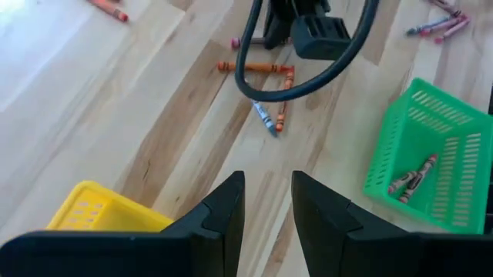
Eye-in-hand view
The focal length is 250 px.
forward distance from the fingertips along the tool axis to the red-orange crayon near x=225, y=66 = 8.6 inches
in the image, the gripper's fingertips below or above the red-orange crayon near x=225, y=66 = below
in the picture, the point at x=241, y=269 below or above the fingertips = below
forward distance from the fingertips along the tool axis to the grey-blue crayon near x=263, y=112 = 7.6 inches
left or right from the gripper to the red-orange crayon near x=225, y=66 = left
